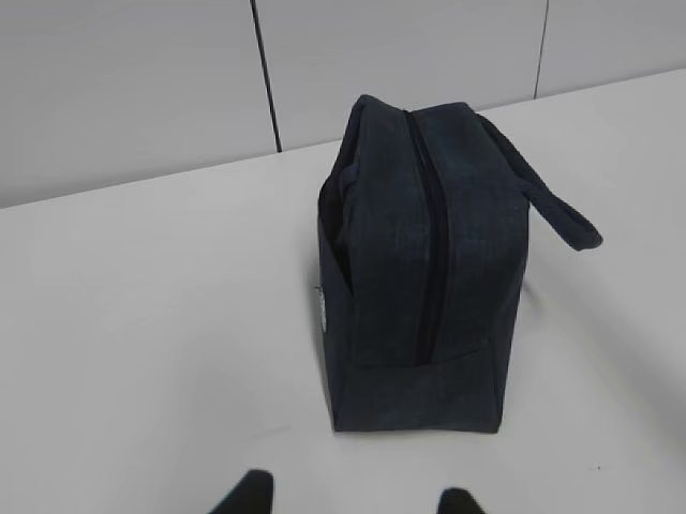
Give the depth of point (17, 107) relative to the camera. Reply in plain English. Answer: The distance between the lens and point (17, 107) is 576 mm.
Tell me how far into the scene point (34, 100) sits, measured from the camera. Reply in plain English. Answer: From the lens, point (34, 100) is about 576 mm away.
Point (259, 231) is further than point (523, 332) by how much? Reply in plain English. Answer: In this image, point (259, 231) is behind point (523, 332) by roughly 121 mm.
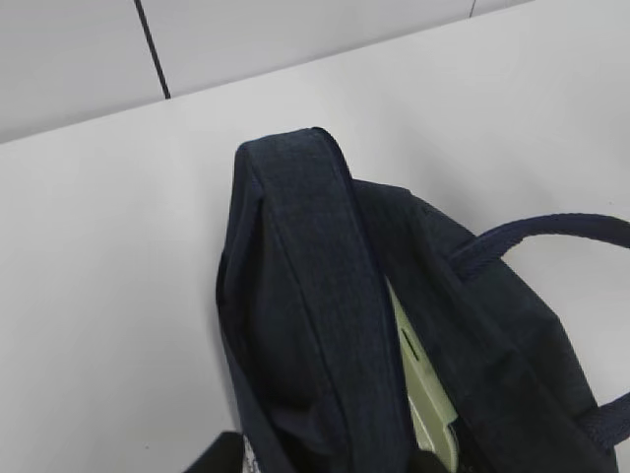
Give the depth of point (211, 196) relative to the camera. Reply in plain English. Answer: The distance between the lens and point (211, 196) is 445 mm.
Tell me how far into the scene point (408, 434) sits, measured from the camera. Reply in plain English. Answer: From the lens, point (408, 434) is about 190 mm away.
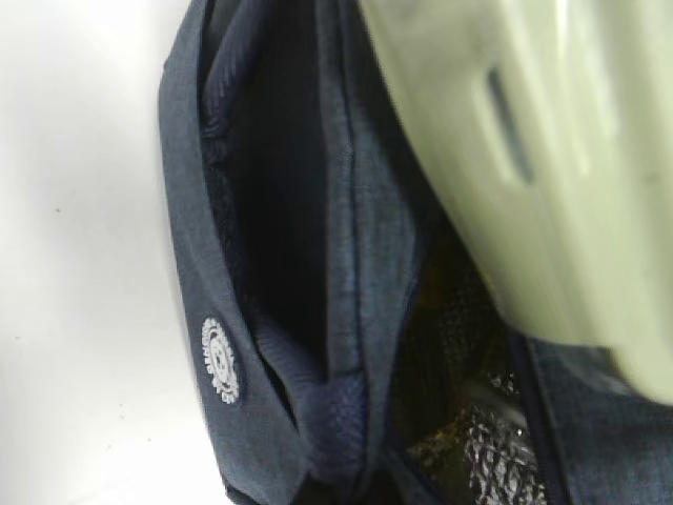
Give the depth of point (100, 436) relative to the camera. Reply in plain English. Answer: The distance between the lens and point (100, 436) is 245 mm.
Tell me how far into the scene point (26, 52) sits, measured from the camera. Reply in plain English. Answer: From the lens, point (26, 52) is about 274 mm away.
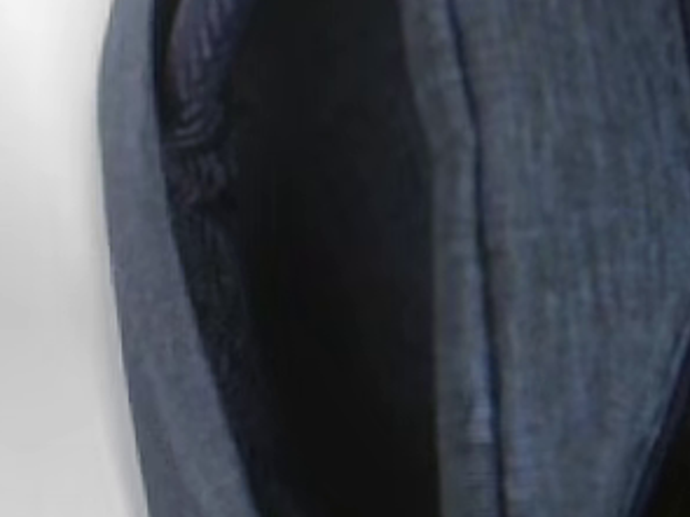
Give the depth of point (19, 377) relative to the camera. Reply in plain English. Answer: The distance between the lens and point (19, 377) is 277 mm.
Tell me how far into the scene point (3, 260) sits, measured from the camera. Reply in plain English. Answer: From the lens, point (3, 260) is about 285 mm away.
